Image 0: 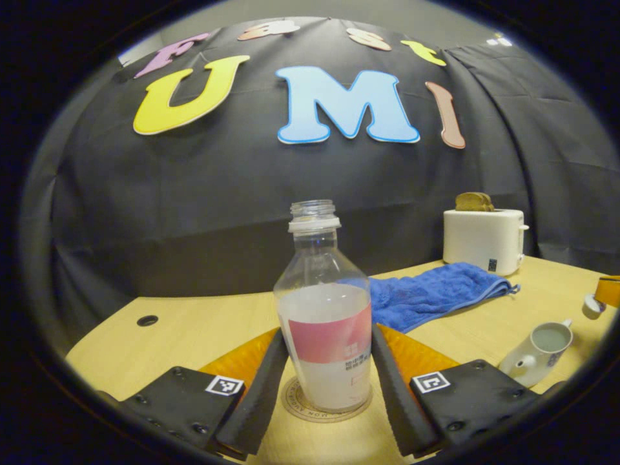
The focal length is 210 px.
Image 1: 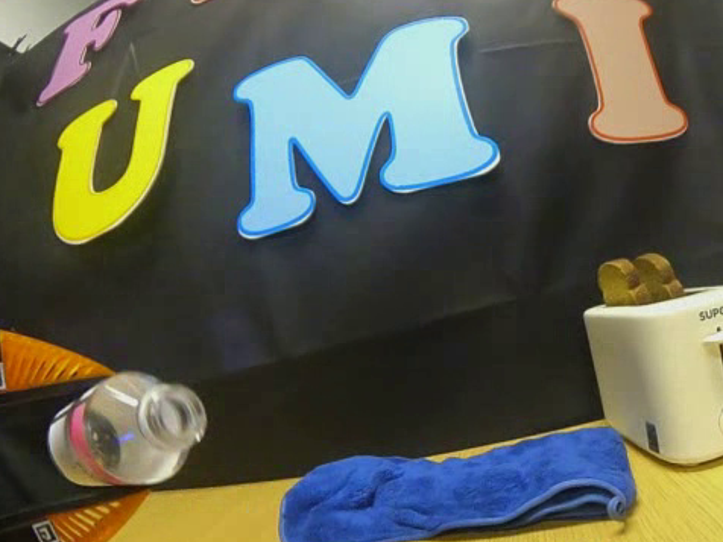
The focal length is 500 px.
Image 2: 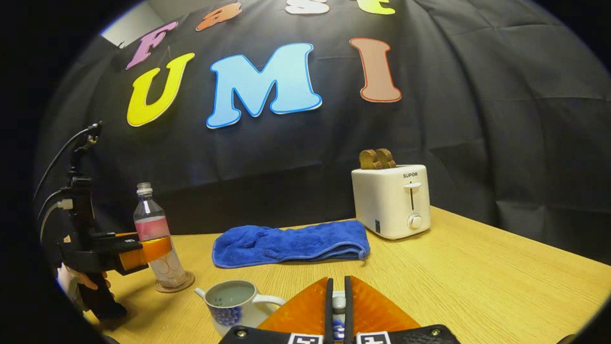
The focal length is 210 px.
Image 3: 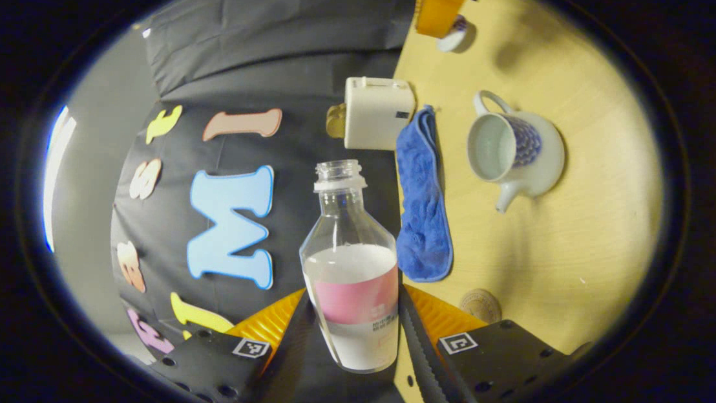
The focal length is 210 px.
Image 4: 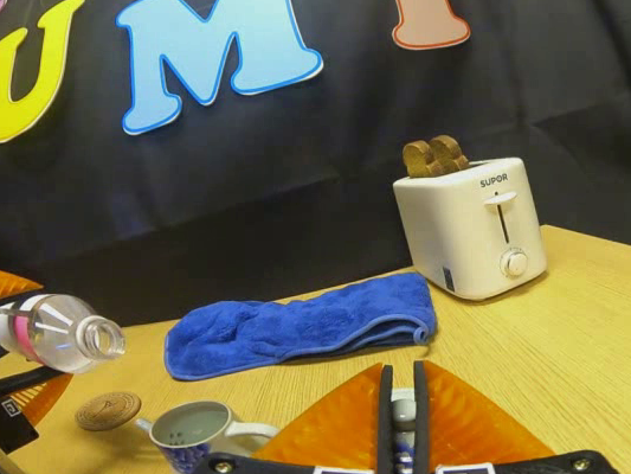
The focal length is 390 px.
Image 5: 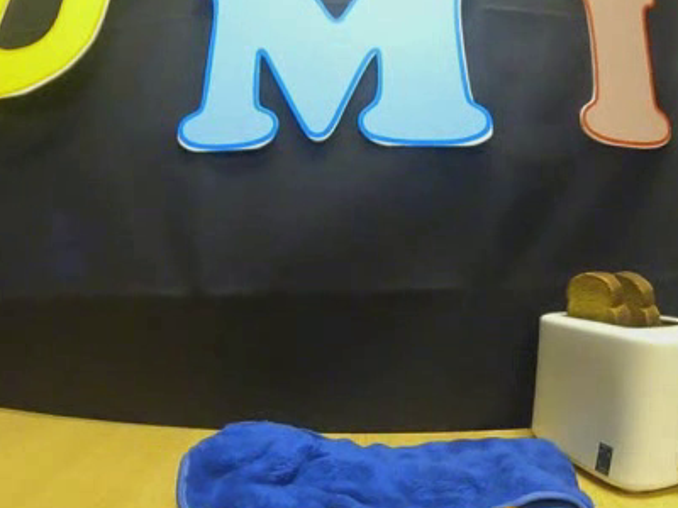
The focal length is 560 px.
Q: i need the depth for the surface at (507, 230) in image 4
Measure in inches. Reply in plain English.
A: I'd say 14.8 in.
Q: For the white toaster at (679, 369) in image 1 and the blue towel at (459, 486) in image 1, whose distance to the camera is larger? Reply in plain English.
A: The blue towel is the farther one.
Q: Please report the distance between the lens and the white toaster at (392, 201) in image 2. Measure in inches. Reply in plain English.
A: I'd say 14.6 in.
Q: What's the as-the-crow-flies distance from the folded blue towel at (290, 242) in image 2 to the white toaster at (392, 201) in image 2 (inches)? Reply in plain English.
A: I'd say 9.1 in.
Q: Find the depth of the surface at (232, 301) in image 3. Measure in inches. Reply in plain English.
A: The surface at (232, 301) in image 3 sits about 16.7 in away.
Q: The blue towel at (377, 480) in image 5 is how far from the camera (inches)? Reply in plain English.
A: 16.5 in, roughly.
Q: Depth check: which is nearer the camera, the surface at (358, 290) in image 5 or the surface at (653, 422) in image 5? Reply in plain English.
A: The closer one is the surface at (653, 422) in image 5.
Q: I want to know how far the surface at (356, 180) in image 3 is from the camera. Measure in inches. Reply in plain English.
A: I'd estimate 4.3 in.
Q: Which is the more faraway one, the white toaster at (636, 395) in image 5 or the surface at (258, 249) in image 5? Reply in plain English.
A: The farther one is the surface at (258, 249) in image 5.
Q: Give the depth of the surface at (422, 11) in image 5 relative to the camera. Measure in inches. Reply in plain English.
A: It's about 25.9 in away.
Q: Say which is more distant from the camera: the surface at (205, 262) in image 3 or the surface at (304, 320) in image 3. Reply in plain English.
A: I'd go with the surface at (205, 262) in image 3.
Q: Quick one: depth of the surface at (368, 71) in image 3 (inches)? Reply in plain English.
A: Maybe 21.5 in.
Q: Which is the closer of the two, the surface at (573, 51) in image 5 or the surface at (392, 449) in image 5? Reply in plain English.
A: the surface at (392, 449) in image 5
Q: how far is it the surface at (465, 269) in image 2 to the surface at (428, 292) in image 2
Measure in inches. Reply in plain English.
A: They're about 3.1 in apart.
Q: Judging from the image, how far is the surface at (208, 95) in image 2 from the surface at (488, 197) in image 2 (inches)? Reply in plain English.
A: 39.6 in or so.
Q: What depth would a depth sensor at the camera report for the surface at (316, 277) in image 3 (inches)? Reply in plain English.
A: Roughly 3.9 in from the viewpoint.
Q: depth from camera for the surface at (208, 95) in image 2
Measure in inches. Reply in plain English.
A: 24.4 in or so.
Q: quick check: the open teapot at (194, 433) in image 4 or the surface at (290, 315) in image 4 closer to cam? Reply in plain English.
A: The open teapot at (194, 433) in image 4, I think.
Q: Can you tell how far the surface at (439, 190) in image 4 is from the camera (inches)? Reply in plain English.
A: Roughly 15.4 in from the viewpoint.
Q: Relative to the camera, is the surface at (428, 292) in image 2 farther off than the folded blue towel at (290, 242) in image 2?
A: no
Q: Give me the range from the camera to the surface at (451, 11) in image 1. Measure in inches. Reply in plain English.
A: 27.9 in from the camera.
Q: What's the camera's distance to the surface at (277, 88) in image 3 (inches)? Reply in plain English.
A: That's 20.3 in.
